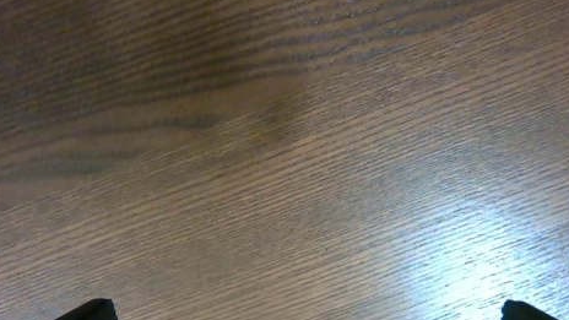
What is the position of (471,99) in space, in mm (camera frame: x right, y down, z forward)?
(80, -25, 166)

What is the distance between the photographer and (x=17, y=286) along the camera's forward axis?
0.183 meters

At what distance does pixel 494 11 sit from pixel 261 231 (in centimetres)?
13.4

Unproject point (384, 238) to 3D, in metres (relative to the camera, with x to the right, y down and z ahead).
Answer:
(0.045, 0.035, 0.176)

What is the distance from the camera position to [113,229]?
17.8cm

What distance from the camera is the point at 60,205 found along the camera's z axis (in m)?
0.177

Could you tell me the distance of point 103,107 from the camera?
17.0 centimetres

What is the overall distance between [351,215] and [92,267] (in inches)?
4.68

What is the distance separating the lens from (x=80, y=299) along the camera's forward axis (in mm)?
184

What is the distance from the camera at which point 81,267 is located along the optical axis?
181 millimetres

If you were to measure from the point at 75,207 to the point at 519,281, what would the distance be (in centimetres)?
20.4

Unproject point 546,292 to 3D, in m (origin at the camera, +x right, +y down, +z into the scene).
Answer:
(0.124, 0.063, 0.179)

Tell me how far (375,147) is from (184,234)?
9.2 centimetres

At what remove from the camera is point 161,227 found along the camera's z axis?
0.583ft

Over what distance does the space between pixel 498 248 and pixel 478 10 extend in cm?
10.5

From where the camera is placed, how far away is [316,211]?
17.5cm

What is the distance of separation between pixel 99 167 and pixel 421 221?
0.467 ft

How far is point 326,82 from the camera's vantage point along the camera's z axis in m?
0.166
